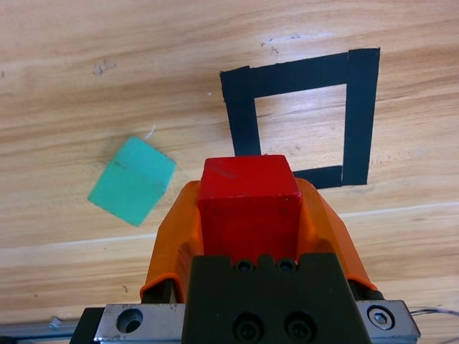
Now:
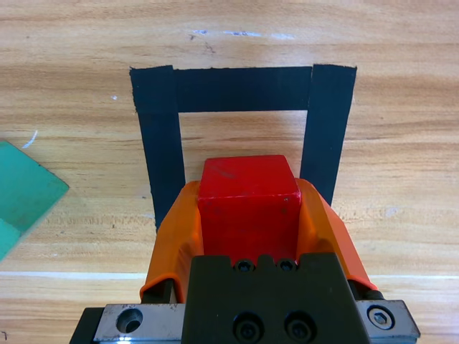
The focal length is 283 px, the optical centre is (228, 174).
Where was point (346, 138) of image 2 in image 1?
[377, 100]
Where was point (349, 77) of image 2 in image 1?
[375, 56]
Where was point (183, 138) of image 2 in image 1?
[258, 116]
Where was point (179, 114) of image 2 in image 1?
[255, 99]
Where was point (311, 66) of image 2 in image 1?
[347, 51]
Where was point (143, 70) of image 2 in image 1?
[229, 72]
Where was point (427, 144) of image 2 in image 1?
[439, 96]
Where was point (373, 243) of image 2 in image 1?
[406, 179]
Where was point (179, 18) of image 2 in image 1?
[253, 33]
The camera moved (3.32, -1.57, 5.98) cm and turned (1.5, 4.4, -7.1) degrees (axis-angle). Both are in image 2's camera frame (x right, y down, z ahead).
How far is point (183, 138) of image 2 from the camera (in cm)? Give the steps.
Match in image 1: (258, 116)
Lens distortion: small
Corrected for the turn = (258, 116) rotated by (-1.5, -4.4, 7.1) degrees = (243, 127)
Disparity in x = 243 - 183 = 60 px
Pixels from centre = 243 - 228 = 15 px
Depth = (focal length × move right - pixels from centre × move ahead) / disparity = (283 × 3.32 - 15 × 5.98) / 60 = (939.56 - 89.7) / 60 = 849.86 / 60 = 14.2 cm
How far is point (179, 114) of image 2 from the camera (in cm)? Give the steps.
Match in image 1: (255, 99)
Lens distortion: small
Corrected for the turn = (255, 99) rotated by (-1.5, -4.4, 7.1) degrees = (242, 110)
Disparity in x = 242 - 179 = 63 px
Pixels from centre = 242 - 228 = 14 px
Depth = (focal length × move right - pixels from centre × move ahead) / disparity = (283 × 3.32 - 14 × 5.98) / 63 = (939.56 - 83.72) / 63 = 855.84 / 63 = 13.6 cm
